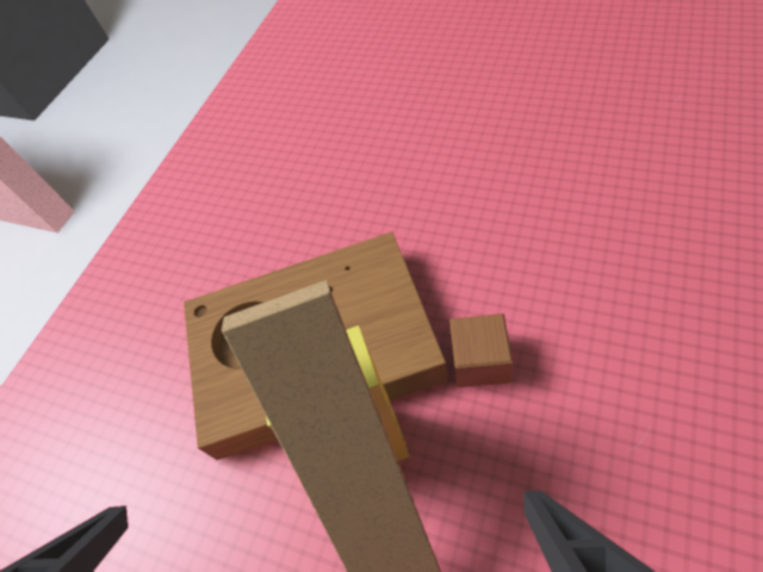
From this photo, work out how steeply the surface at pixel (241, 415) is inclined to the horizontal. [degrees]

0

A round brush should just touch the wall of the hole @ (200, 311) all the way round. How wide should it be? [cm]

1.0

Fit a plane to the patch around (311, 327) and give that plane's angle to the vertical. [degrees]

31

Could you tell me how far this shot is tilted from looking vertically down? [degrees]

34

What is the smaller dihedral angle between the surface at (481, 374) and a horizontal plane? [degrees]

90

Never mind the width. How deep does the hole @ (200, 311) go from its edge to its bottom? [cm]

0.4

